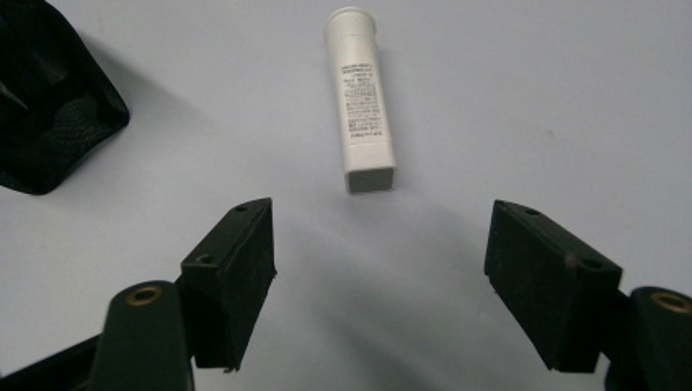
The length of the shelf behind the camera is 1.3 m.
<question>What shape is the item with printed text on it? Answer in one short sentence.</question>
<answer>It is long and narrow, with a rounded end and a squared-off end.</answer>
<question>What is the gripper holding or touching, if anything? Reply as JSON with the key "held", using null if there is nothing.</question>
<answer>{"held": null}</answer>
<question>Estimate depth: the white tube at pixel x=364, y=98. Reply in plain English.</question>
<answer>The depth of the white tube at pixel x=364, y=98 is 0.144 meters.</answer>
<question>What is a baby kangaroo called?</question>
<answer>A joey</answer>
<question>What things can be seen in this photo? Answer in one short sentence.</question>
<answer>There is a white tube with printed text, part of a black mesh item, and two dark gripper fingers over a pale surface.</answer>
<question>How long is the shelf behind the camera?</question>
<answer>1.3 m</answer>
